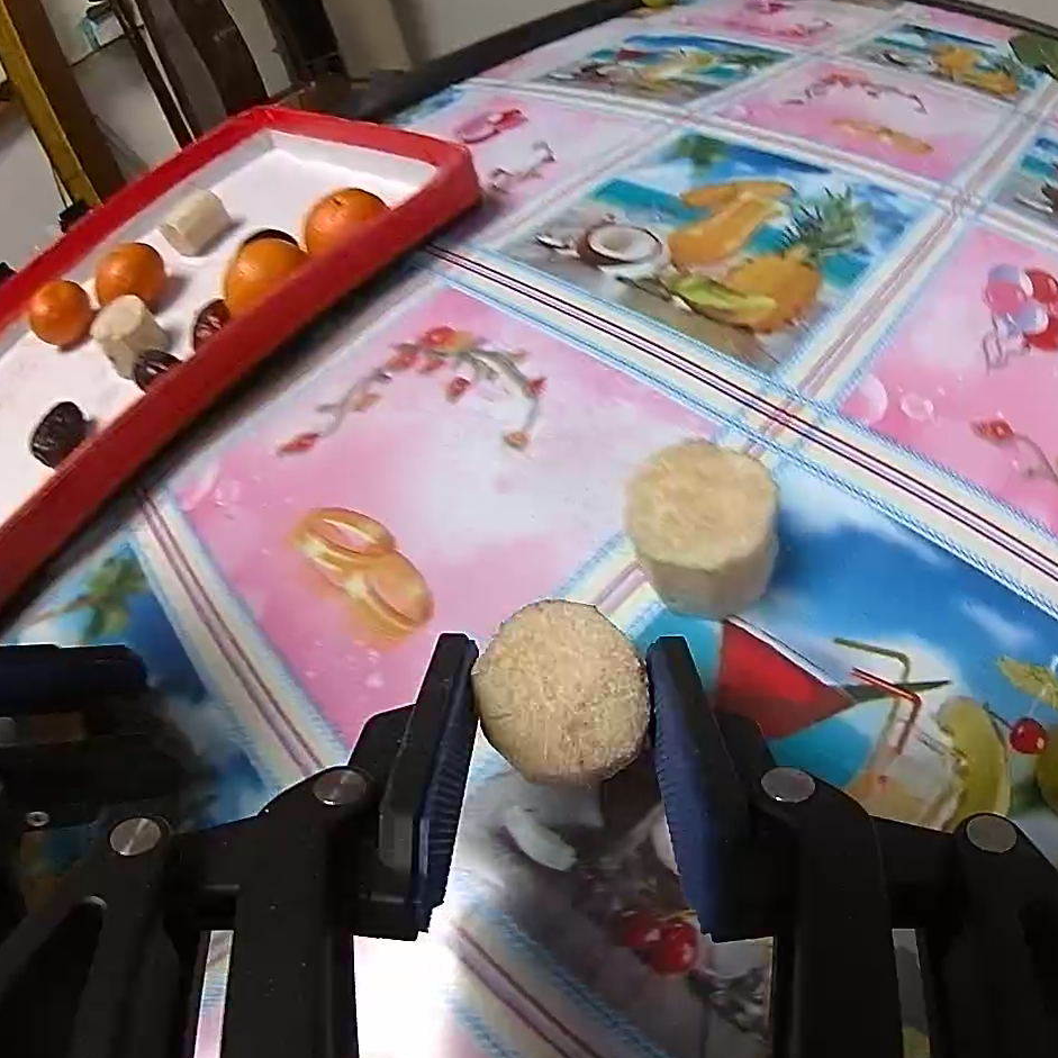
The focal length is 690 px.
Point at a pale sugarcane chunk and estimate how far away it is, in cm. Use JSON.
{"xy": [559, 708], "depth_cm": 10.7}
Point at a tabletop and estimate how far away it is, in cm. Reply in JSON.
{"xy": [933, 335], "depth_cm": 19.5}
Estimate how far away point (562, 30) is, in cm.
47.0
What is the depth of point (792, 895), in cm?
6.3
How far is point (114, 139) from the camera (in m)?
1.55
